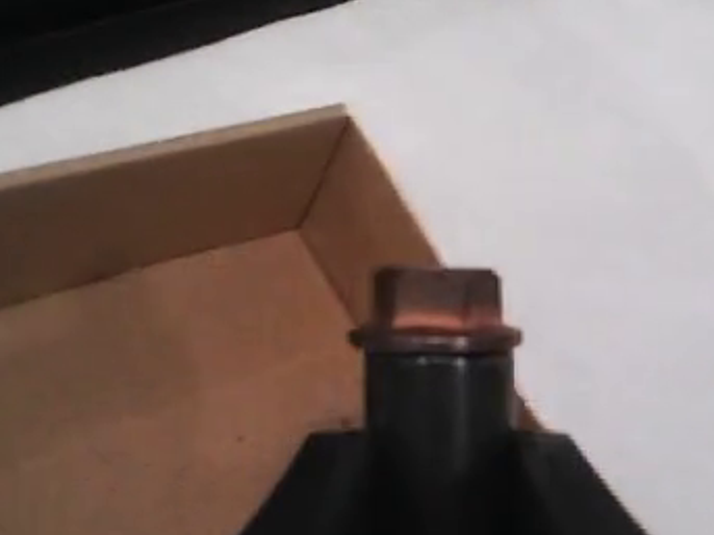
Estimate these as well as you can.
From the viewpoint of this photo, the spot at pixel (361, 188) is 29.4 cm away.
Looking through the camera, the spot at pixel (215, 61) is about 35.8 cm away.
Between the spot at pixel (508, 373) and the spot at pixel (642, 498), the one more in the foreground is the spot at pixel (508, 373).
